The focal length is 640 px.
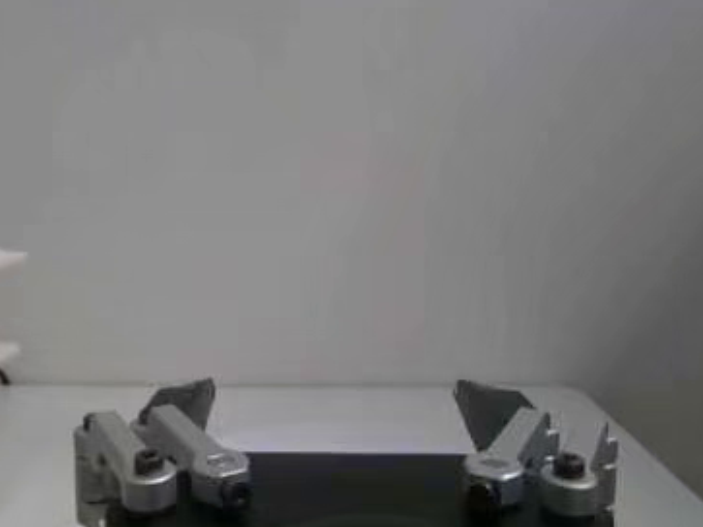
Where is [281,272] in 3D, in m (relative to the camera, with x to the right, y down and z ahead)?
(-0.077, 0.009, 0.684)

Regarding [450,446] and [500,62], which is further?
[500,62]

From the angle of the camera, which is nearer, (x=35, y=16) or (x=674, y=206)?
(x=35, y=16)

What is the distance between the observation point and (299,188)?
66.9cm

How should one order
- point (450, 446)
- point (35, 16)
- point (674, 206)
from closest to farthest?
point (450, 446) < point (35, 16) < point (674, 206)

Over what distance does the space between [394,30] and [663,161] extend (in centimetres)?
31.4

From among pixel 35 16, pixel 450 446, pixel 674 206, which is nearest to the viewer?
pixel 450 446

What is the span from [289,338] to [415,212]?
0.193 meters

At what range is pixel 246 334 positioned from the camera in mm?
694

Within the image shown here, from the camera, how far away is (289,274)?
68.5cm

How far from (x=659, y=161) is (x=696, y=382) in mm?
249

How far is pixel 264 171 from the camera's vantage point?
2.179ft

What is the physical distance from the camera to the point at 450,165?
67.2 cm

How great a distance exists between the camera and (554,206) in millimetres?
685

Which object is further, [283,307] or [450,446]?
[283,307]

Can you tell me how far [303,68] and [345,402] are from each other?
347 millimetres

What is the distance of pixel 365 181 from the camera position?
67.1cm

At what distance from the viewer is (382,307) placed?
69.6 cm

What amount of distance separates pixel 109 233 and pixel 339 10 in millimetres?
338

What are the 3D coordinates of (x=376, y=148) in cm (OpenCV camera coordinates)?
(2.5, -12.1, 66.5)

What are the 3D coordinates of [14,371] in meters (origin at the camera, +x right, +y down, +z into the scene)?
(-0.378, 0.121, 0.688)

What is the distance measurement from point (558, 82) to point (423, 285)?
25.3cm

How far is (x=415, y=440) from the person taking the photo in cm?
58.0
